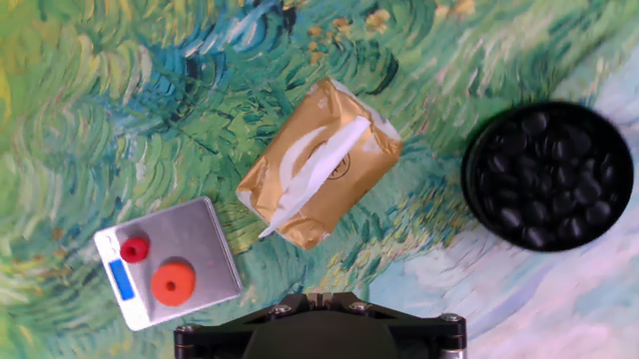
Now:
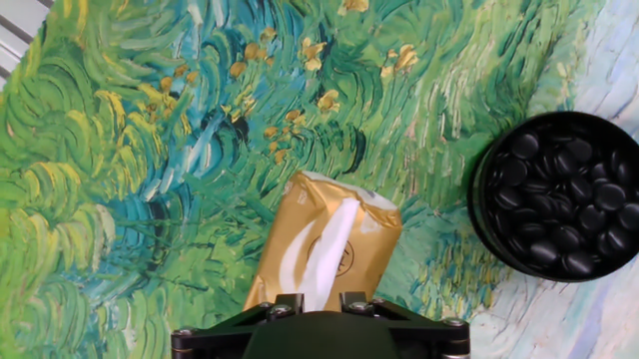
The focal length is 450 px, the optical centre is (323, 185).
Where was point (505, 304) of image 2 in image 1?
[461, 249]
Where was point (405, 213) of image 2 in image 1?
[407, 147]
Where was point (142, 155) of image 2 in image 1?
[193, 12]
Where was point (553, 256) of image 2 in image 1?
[517, 224]
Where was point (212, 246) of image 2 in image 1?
[231, 118]
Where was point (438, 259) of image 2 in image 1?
[420, 195]
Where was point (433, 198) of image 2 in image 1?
[436, 142]
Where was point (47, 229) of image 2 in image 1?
[91, 52]
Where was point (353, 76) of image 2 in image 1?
[409, 4]
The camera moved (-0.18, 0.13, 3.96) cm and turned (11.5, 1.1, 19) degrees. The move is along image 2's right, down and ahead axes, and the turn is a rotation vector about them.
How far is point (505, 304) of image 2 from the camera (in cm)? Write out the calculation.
Match in image 1: (461, 249)
Lens distortion: small
Corrected for the turn = (461, 249) rotated by (-11.5, -1.1, -19) degrees = (486, 293)
Parallax in x = 486 − 505 = -19 px
Pixels from centre = 486 − 323 = 163 px
Depth = (focal length × move right − pixels from centre × move ahead) / parallax = (450 × (-0.18) − 163 × 3.96) / (-19) = (-81 − 645.48) / (-19) = -726.48 / (-19) = 38.2 cm
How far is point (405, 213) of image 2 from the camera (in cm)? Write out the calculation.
Match in image 1: (407, 147)
Lens distortion: small
Corrected for the turn = (407, 147) rotated by (-11.5, -1.1, -19) degrees = (396, 212)
Parallax in x = 396 − 405 = -9 px, too small to triangulate
Depth by eye ≈ 39.7 cm
